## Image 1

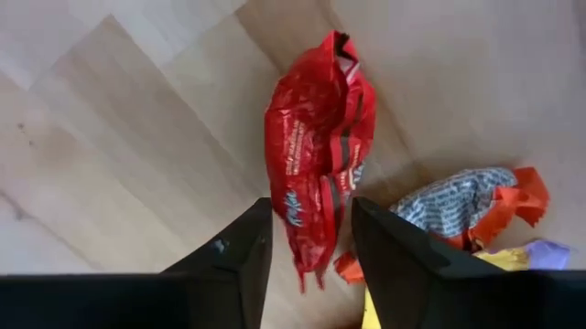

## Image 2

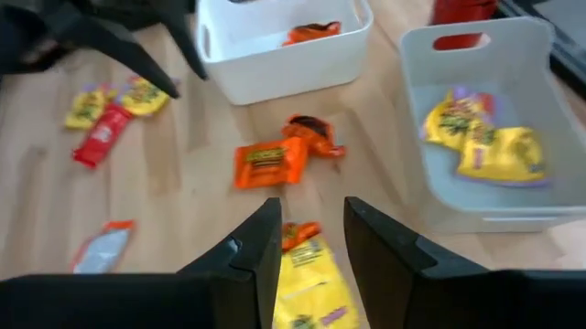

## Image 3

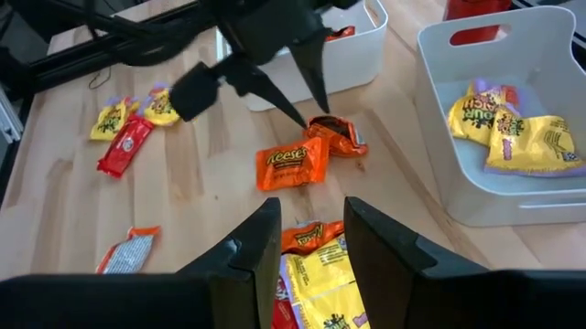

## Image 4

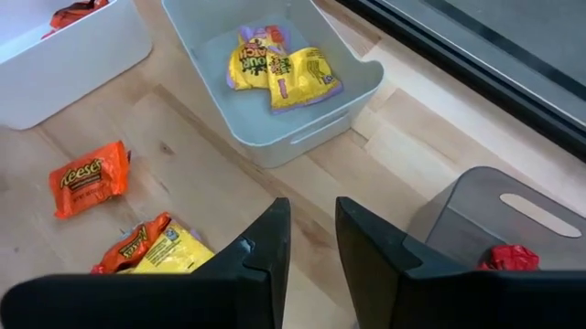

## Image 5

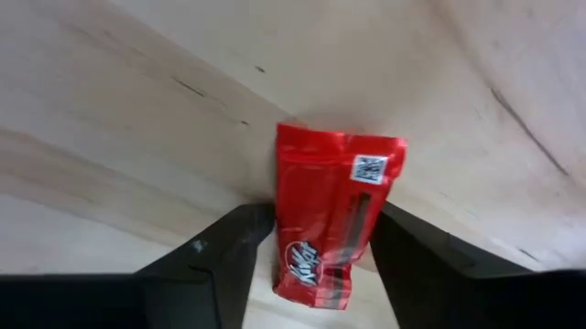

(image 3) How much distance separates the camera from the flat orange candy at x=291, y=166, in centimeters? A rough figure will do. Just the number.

32

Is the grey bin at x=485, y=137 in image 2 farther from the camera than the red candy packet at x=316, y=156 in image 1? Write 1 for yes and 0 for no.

1

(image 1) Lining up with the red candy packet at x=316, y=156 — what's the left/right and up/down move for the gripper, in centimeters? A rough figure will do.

0 to the left; 3 up

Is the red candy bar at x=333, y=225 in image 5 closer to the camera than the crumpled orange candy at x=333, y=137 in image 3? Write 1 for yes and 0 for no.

1

